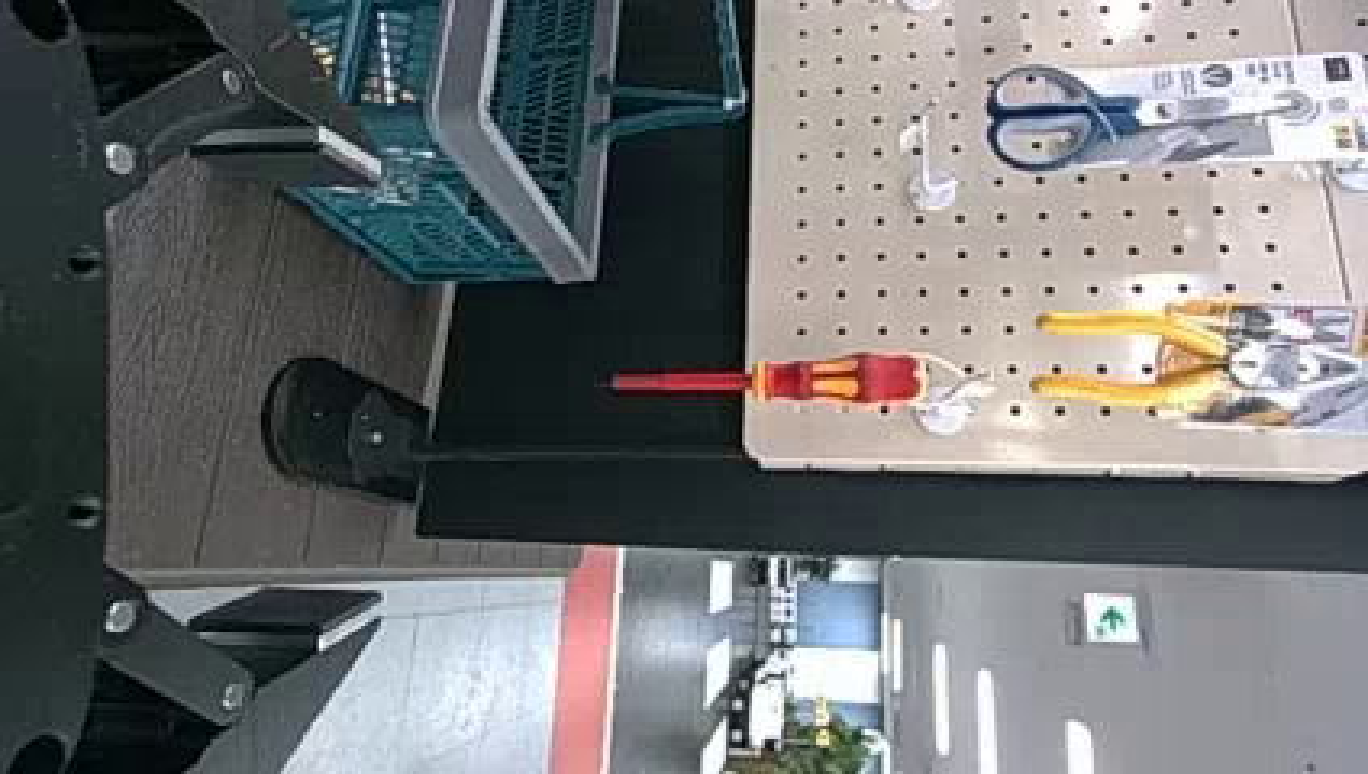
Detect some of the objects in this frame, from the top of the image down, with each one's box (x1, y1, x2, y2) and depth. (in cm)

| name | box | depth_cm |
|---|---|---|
| beige pegboard | [745, 0, 1368, 481] | 52.1 |
| teal plastic basket | [290, 0, 594, 284] | 47.8 |
| blue scissors | [987, 64, 1297, 174] | 43.4 |
| white pegboard hook | [900, 100, 961, 213] | 51.3 |
| red screwdriver | [610, 352, 929, 406] | 40.0 |
| white pegboard hook | [913, 352, 997, 435] | 46.6 |
| green plant | [797, 555, 839, 580] | 419.4 |
| green exit sign | [1081, 593, 1142, 645] | 344.1 |

